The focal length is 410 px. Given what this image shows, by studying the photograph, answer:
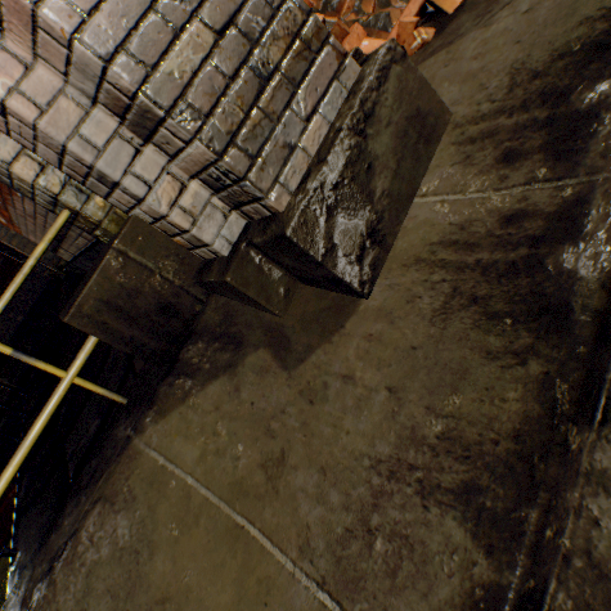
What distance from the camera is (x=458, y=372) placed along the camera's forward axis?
1.10 metres

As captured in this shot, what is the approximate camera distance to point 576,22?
1.48 meters

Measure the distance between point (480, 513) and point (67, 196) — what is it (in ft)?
5.74

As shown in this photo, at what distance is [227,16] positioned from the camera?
1.23 m

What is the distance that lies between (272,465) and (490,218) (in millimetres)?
1042

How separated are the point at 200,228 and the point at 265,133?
1.38 ft

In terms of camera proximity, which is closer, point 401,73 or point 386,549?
point 386,549

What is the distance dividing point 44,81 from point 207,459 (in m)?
1.34

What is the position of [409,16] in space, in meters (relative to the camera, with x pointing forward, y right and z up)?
(2.72, 0.68, 1.92)

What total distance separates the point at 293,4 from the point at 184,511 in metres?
1.76

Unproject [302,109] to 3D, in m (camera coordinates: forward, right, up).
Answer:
(1.40, -0.01, 0.67)

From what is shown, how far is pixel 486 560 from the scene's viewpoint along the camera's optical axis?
852 millimetres

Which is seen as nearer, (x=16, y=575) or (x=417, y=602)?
(x=417, y=602)

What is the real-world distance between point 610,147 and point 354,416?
1015 mm

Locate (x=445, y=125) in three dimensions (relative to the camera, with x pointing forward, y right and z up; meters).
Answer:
(1.64, 0.55, 0.71)

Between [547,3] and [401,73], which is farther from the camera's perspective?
[547,3]

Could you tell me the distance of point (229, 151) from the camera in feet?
4.12

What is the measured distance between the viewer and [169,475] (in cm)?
149

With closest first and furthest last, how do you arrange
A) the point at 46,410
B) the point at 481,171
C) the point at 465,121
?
the point at 481,171
the point at 465,121
the point at 46,410

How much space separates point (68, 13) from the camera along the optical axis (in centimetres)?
100

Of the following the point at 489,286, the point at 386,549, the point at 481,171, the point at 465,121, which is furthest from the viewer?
the point at 465,121

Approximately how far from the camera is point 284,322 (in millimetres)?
1584

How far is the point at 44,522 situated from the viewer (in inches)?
109
